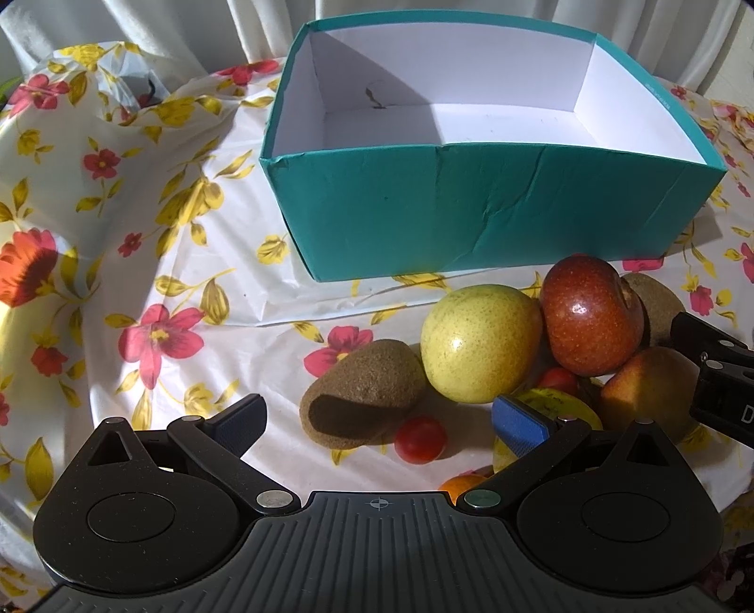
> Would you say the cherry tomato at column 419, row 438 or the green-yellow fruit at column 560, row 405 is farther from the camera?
the cherry tomato
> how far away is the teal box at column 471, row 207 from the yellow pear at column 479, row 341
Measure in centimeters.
Around 6.7cm.
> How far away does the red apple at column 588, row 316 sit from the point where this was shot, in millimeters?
About 153mm.
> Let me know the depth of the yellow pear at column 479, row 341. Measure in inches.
Roughly 6.1in from the viewpoint.
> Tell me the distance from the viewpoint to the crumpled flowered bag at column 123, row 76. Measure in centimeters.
It's 30.6cm away.
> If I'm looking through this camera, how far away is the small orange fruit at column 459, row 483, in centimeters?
Roughly 15.3cm.
